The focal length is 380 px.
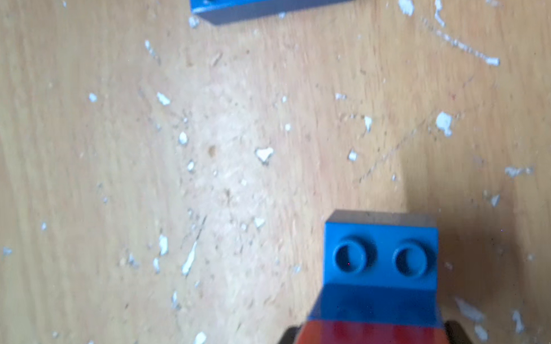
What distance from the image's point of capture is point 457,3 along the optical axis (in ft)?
0.46

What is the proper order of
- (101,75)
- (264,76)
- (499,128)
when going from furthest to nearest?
(101,75), (264,76), (499,128)

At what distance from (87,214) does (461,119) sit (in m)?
0.17

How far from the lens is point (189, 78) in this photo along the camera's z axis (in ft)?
0.59

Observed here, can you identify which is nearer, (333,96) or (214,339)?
(333,96)

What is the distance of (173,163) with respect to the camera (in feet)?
0.62

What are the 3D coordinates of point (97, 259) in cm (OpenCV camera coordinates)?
(-7.8, 3.6, 20.5)

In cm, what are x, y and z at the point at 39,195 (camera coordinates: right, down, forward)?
(-10.7, 0.8, 21.2)

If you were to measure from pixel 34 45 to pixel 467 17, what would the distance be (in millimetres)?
201

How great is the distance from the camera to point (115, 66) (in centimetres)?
19.3

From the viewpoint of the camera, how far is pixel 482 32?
0.14 m

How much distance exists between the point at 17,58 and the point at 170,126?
8.4cm

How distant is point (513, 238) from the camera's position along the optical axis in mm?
140

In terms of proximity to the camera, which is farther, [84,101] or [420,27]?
[84,101]

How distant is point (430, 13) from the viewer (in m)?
0.14

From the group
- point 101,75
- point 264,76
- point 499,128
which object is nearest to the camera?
point 499,128

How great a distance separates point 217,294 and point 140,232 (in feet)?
0.15

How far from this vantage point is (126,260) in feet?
0.66

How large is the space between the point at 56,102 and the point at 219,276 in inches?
4.29

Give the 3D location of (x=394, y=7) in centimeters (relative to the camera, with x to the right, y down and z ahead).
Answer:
(5.0, -6.5, 14.8)

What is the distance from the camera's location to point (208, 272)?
0.19 meters

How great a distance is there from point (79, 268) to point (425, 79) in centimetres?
17.9

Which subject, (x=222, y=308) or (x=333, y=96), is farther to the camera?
(x=222, y=308)
